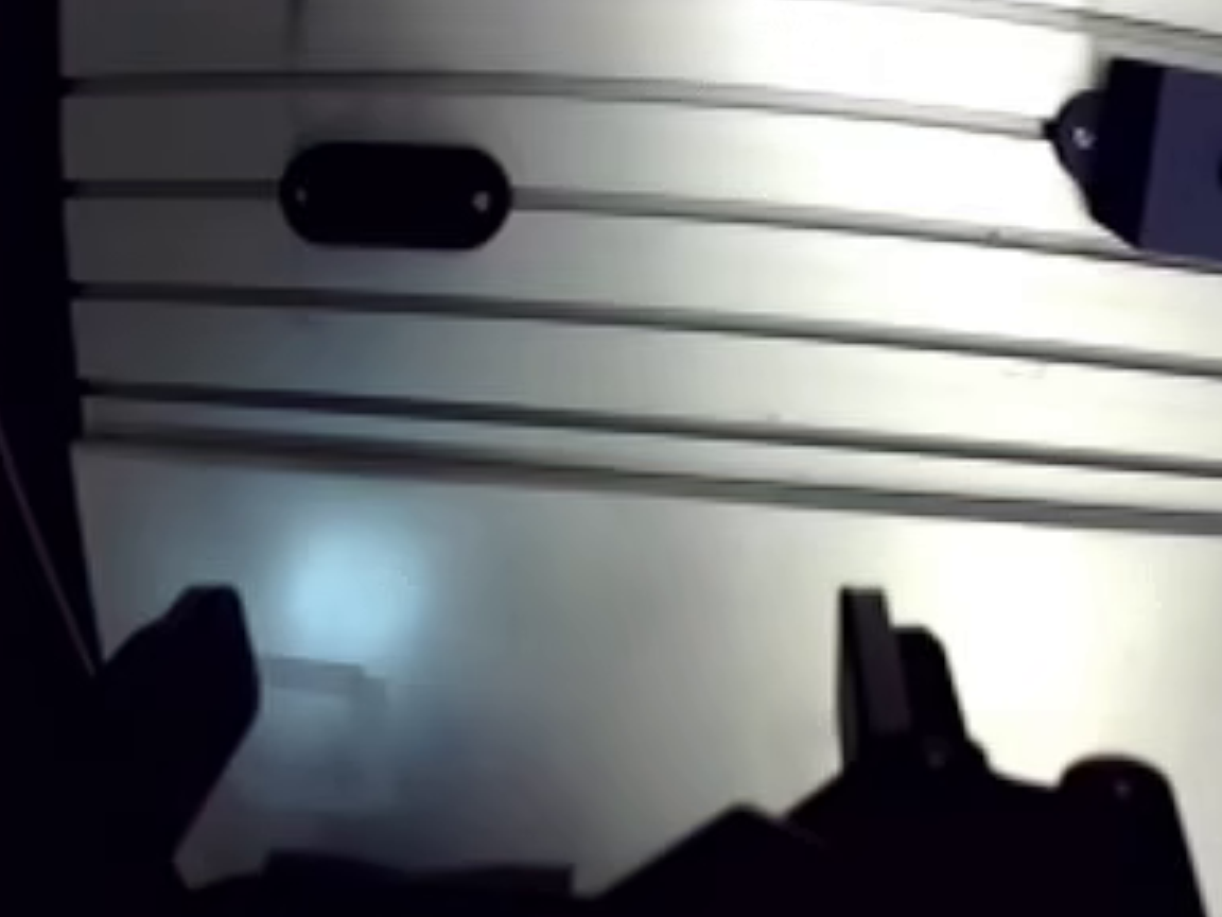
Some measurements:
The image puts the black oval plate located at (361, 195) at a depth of 19 in.
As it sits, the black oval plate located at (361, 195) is 1 in tall.
